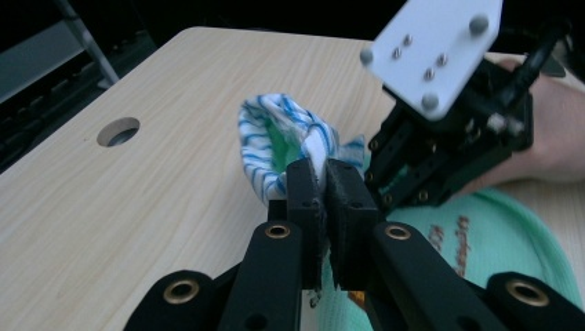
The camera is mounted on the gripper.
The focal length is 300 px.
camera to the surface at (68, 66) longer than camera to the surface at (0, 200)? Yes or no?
Yes

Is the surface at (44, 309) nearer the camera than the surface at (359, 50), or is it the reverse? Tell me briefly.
Should be the surface at (44, 309).

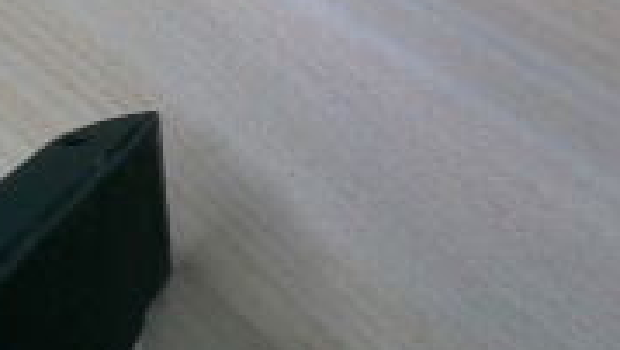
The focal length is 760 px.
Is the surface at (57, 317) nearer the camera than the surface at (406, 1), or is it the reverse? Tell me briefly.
Should be the surface at (57, 317).

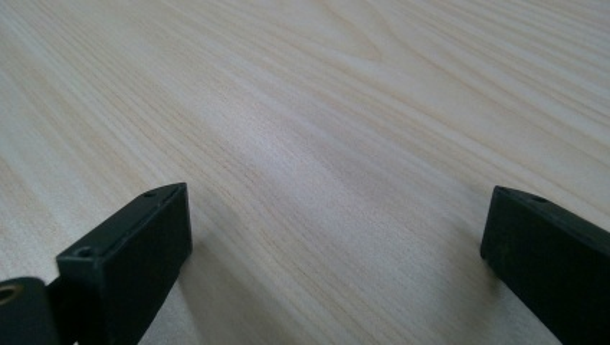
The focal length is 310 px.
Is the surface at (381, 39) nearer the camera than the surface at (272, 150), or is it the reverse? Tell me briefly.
Should be the surface at (272, 150).

